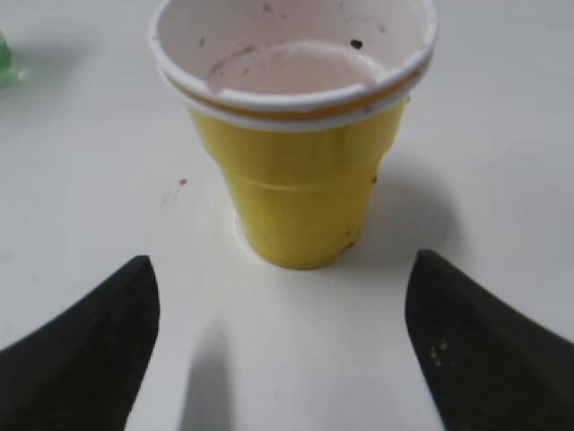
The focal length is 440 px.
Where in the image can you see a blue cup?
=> not in frame
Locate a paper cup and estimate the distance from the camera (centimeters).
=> (294, 134), 9.8 cm
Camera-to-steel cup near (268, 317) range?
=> no steel cup in this image
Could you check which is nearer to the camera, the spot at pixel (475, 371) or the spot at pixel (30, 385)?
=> the spot at pixel (30, 385)
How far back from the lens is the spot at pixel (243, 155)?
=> roughly 10.9 cm
